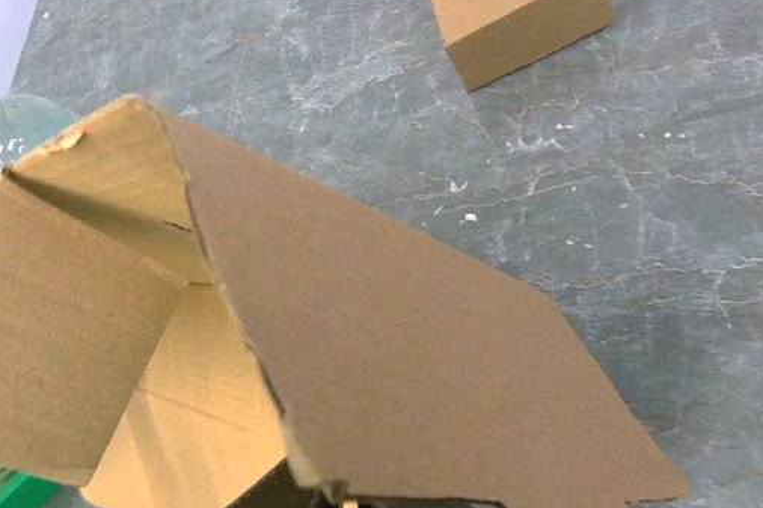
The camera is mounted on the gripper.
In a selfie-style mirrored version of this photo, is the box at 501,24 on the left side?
yes
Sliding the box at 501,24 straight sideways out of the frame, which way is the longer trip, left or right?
left
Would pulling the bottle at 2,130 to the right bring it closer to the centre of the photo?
yes
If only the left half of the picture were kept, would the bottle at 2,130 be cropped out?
no
